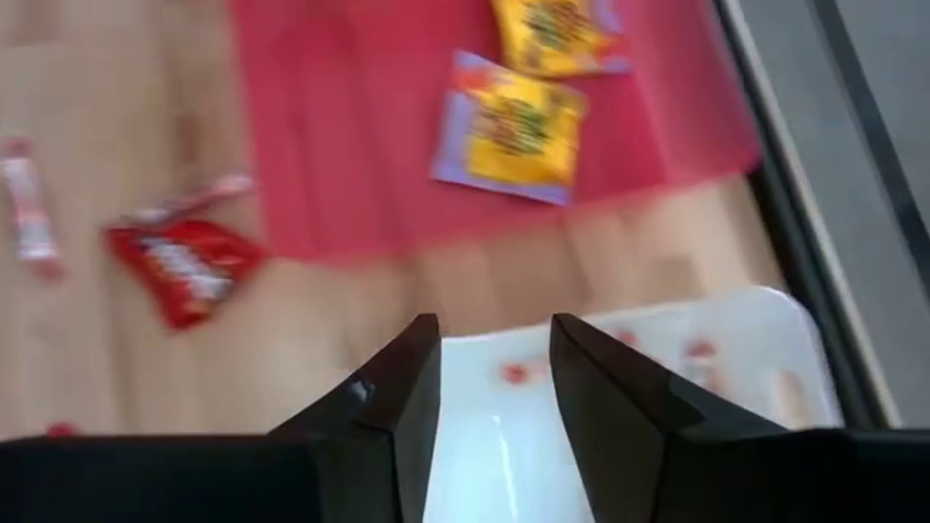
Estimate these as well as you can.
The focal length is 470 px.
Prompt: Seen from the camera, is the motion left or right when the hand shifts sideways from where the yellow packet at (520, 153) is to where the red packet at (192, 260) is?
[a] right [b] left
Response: b

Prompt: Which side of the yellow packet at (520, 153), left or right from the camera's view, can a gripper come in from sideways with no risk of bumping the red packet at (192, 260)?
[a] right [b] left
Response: a

